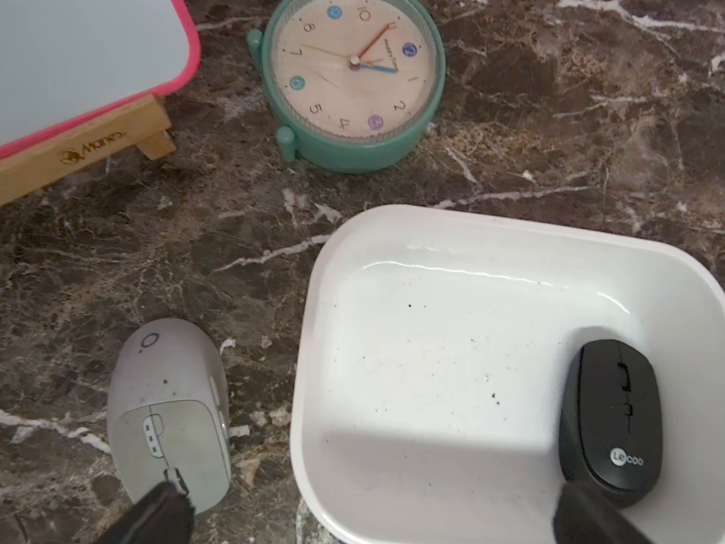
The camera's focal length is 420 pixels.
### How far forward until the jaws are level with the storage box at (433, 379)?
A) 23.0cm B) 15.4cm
B)

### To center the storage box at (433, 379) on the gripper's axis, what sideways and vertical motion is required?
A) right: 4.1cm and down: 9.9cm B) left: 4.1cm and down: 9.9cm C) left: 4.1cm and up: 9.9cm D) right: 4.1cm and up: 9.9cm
A)

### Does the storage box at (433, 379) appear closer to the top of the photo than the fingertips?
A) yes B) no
A)

